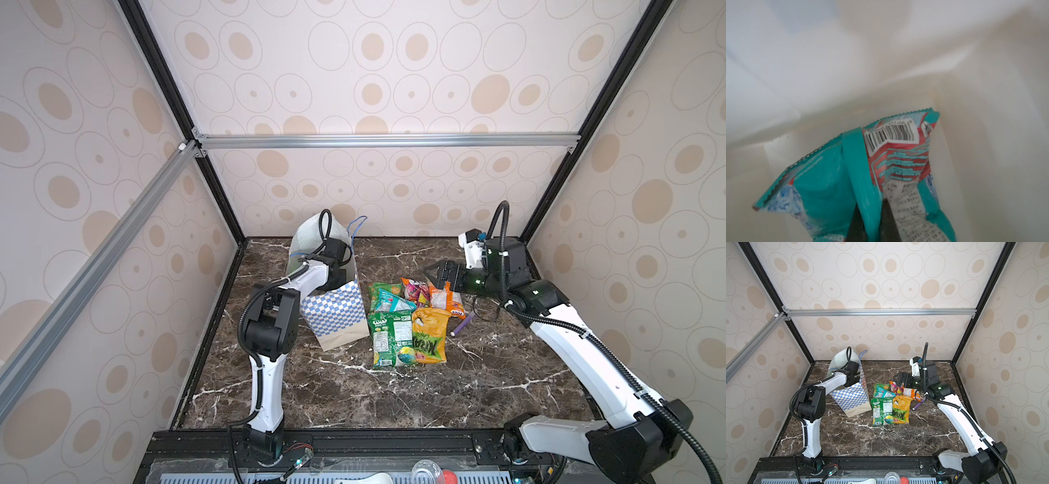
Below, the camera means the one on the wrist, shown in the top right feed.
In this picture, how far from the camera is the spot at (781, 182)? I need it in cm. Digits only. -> 8.4
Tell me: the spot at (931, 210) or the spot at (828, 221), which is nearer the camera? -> spot at (828, 221)
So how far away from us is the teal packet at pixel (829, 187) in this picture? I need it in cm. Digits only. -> 8.3
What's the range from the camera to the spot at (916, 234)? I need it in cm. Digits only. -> 9.5
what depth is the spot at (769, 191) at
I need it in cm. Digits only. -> 8.4
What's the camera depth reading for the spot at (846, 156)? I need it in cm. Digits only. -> 8.0
